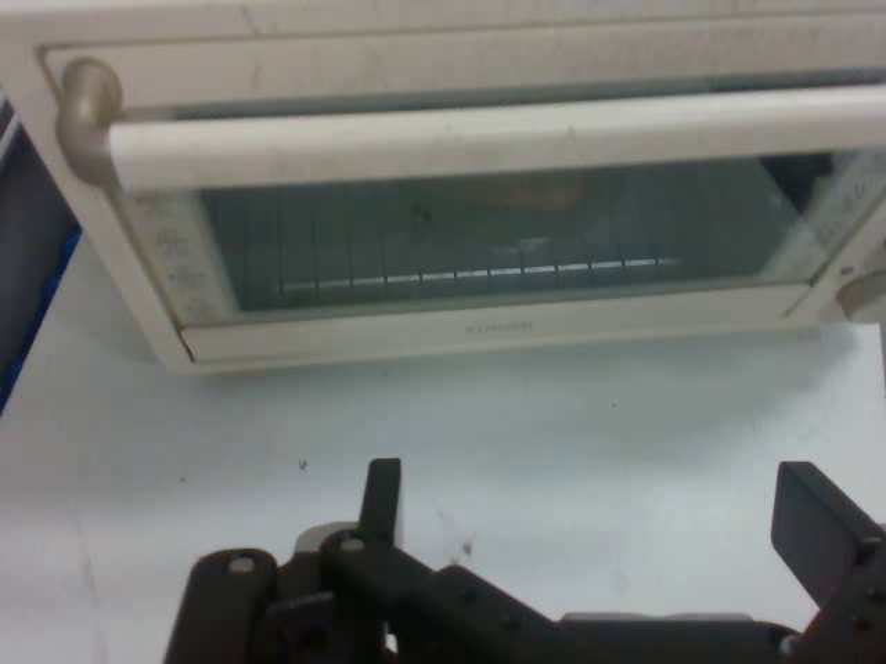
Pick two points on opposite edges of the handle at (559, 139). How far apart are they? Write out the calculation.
Physical size ~ 29.6 cm
Opposite edges: (58, 124), (855, 149)
Size in the image = sqrt((855 - 58)**2 + (149 - 124)**2) = 797 px
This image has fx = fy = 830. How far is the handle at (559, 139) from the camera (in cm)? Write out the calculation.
Distance = focal length * physical size / size in the image = 830 * 29.6 / 797 = 30.8 cm
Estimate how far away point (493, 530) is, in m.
0.537
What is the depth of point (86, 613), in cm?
50.6
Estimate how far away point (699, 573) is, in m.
0.528
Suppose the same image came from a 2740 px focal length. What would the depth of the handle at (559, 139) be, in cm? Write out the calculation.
Distance = focal length * physical size / size in the image = 2740 * 29.6 / 797 = 101.8 cm
